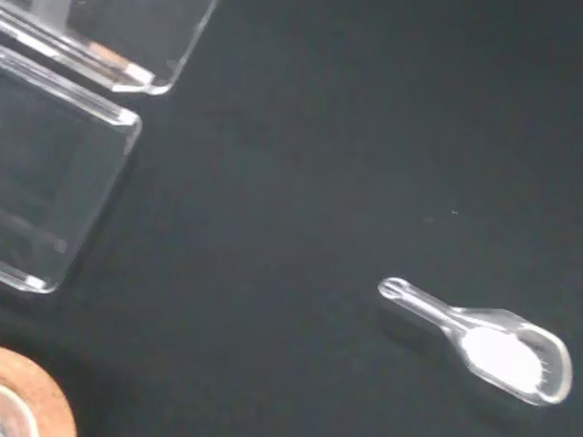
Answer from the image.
The z-distance from the camera to the point at (37, 97) is 40cm.
The distance between the lens and the point at (301, 12) is 47cm.
As far as I can tell, the point at (89, 181) is 39cm from the camera.
Relative to the camera, the point at (16, 143) sits at a depth of 39cm.
The distance of the point at (16, 143) from the point at (60, 316) is about 8cm.
The distance from the camera to the point at (60, 316) comes out to 37cm.
